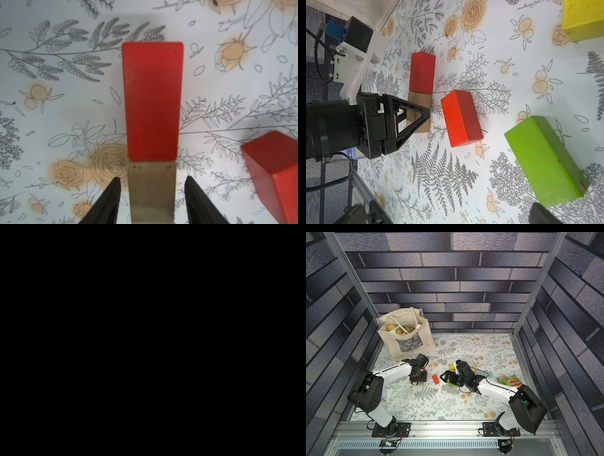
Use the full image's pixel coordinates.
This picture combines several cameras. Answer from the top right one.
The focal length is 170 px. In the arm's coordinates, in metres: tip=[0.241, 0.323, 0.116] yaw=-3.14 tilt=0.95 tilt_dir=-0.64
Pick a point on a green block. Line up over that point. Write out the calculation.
Green block: at (543, 159)
Where the gripper would land: (527, 175)
Offset right in the picture ~ 0.024 m
Offset up in the picture ~ 0.022 m
Picture right, in the arm's axes = (cos(yaw), sin(yaw)) = (cos(-3.14), sin(-3.14)) = (-1.000, -0.002)
Picture up, in the arm's axes = (-sin(yaw), cos(yaw)) = (0.002, -1.000)
Move = offset right * picture right + offset up * picture up = 0.024 * (-1.000, -0.002) + 0.022 * (0.002, -1.000) = (-0.024, -0.022) m
Target = tip + move = (0.241, 0.323) + (-0.024, -0.022) = (0.217, 0.301) m
Length of the move = sqrt((-0.024)**2 + (-0.022)**2) = 0.033 m
Lined up before the move (within 0.02 m)? 0.033 >= 0.02, so no
